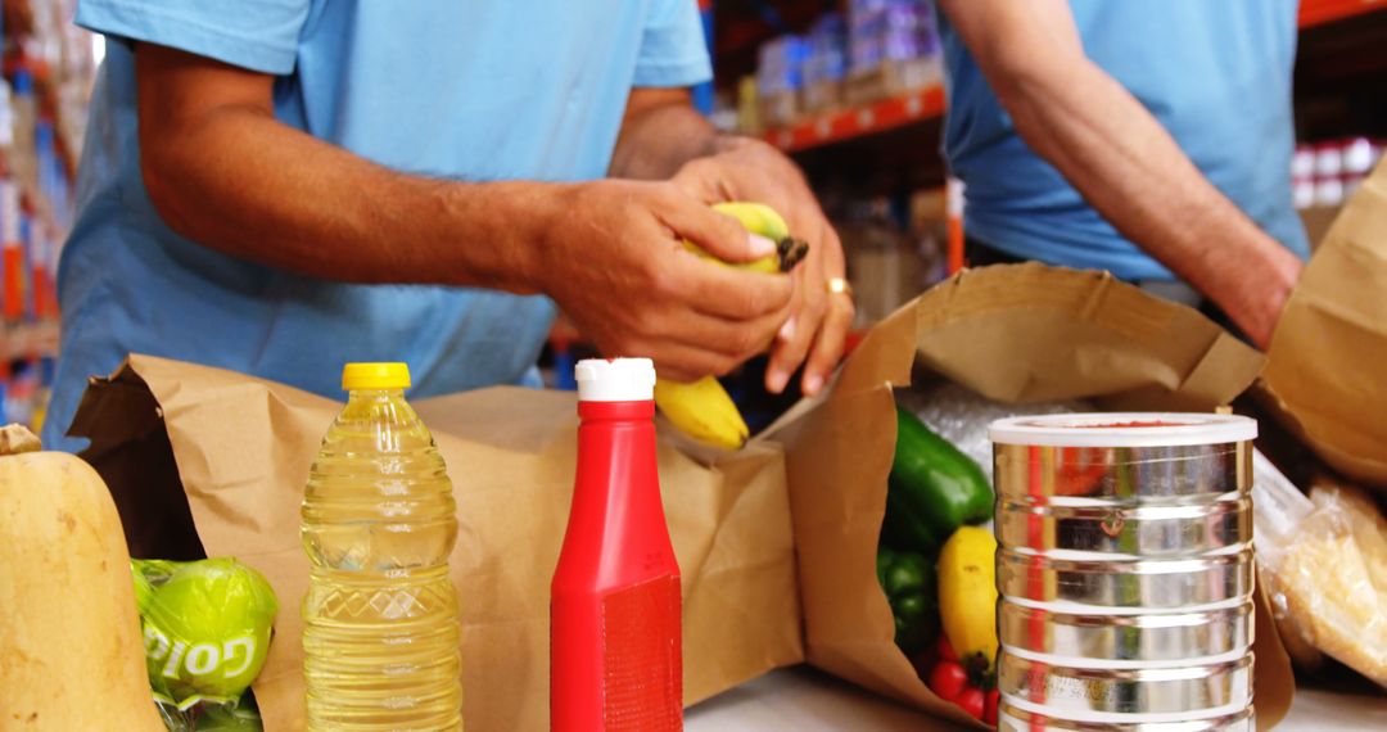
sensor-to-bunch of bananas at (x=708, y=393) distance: 1110mm
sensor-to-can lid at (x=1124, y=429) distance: 912mm
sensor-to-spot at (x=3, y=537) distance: 848mm
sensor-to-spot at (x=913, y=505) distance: 1171mm
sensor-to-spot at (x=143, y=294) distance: 1279mm
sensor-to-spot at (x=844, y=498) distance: 1065mm
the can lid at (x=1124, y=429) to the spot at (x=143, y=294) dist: 706mm
